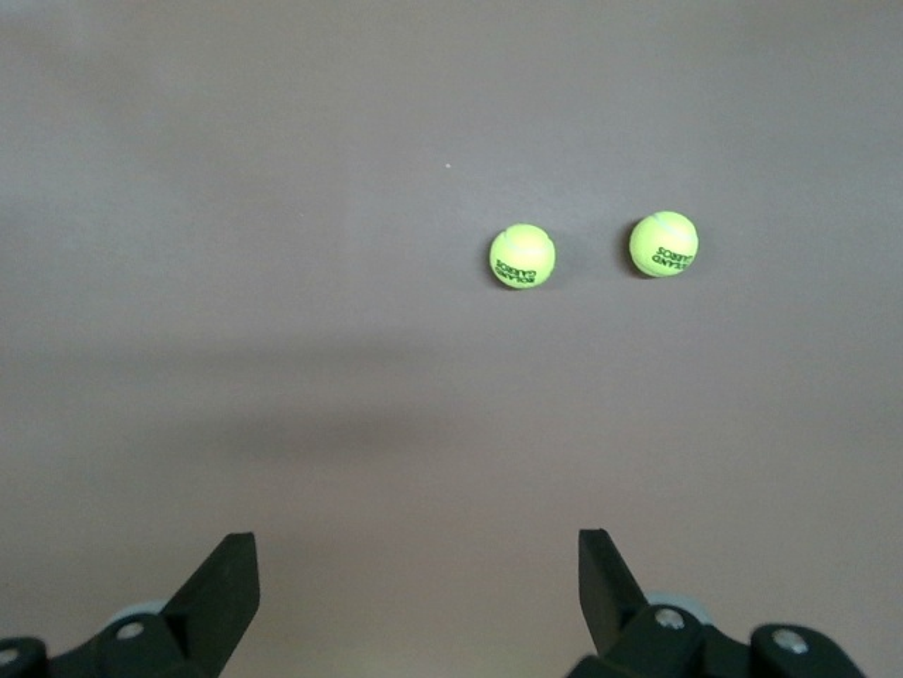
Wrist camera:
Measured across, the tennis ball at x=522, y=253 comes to 0.07 m.
